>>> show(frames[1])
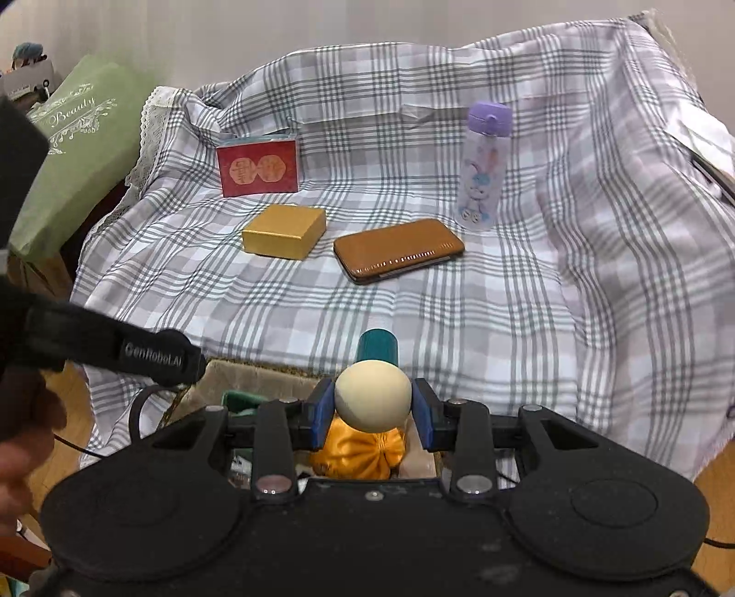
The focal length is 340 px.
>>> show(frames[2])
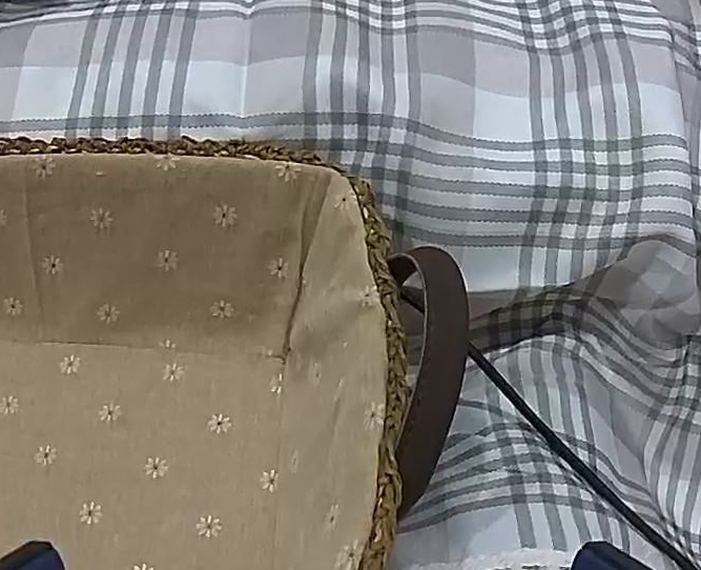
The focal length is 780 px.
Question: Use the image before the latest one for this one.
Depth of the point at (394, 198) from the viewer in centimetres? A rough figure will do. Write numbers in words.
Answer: Fifty-five centimetres.

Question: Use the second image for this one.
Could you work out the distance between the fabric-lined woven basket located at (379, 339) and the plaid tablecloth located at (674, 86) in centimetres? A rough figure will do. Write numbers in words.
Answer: Eighteen centimetres.

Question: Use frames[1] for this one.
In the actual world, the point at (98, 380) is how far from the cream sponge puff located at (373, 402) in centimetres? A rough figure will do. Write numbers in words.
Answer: Forty-one centimetres.

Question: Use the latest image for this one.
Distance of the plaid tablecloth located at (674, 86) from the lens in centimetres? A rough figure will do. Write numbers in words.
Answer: Thirty-one centimetres.

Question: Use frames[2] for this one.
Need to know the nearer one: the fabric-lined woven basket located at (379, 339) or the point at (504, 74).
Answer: The fabric-lined woven basket located at (379, 339).

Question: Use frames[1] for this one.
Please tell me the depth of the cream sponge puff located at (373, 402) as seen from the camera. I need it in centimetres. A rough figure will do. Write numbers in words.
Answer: Thirteen centimetres.

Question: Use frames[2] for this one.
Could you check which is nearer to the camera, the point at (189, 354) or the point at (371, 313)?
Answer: The point at (371, 313).

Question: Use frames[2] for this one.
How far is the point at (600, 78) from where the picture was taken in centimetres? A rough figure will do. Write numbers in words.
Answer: Thirty-two centimetres.

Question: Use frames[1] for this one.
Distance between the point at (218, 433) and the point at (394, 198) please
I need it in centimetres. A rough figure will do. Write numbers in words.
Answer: Fifty-two centimetres.

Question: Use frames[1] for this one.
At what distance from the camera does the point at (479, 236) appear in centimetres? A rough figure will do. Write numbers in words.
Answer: Forty-eight centimetres.

